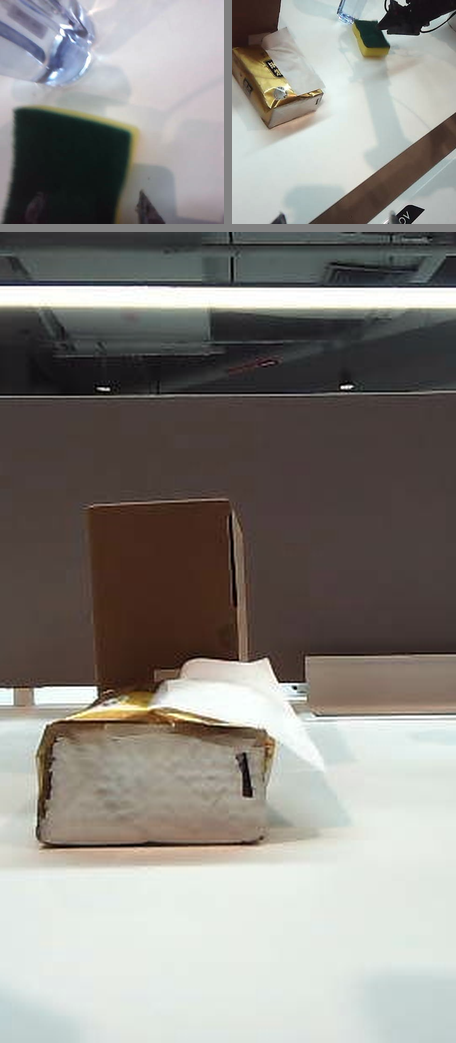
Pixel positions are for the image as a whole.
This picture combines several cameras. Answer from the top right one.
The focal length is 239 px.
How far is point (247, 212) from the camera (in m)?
0.336
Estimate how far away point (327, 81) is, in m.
0.520
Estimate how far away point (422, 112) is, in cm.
59.1
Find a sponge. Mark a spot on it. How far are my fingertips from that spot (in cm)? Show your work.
Where the fingertips would meet: at (337, 223), depth: about 9.5 cm
Sponge: at (370, 38), depth: about 61.5 cm
Ahead = object depth - fingertip depth = 61.5 - 9.5 = 52.0 cm
Right of the fingertips: about 3.5 cm
Down from the fingertips: about -26.5 cm
Total distance = sqrt(ahead^2 + right^2 + down^2) = sqrt(52.0^2 + 3.5^2 + (-26.5)^2) = 58.5 cm
